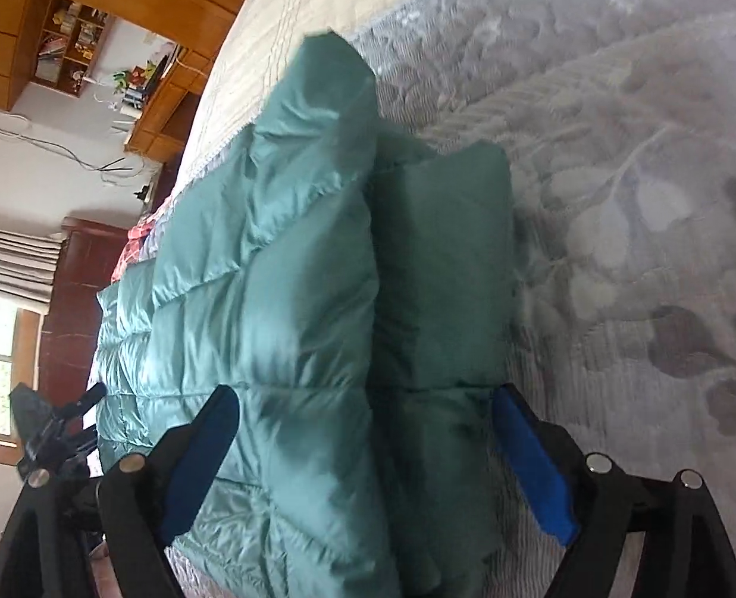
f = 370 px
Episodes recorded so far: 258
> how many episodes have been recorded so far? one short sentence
258 episodes have been recorded so far.
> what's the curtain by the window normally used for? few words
blocking light and giving privacy
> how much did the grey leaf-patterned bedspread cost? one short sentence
Can't tell the bedspread's price from a photo.
> If you measured straight from the jacket near (305, 292) to the spot at (517, 28) with a ruler, what would you get in inches? A rough figure will do.
8 inches
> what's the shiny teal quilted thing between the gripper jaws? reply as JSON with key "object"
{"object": "puffer jacket"}
